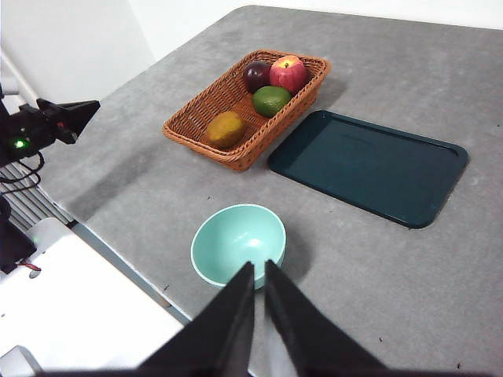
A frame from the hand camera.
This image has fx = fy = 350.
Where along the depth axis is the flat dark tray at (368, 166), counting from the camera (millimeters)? Around 538 mm.
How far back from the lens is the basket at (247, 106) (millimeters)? Looks like 700 mm.
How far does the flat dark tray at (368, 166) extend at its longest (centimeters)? It comes to about 27 cm.
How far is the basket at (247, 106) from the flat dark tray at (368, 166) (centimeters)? 28 cm
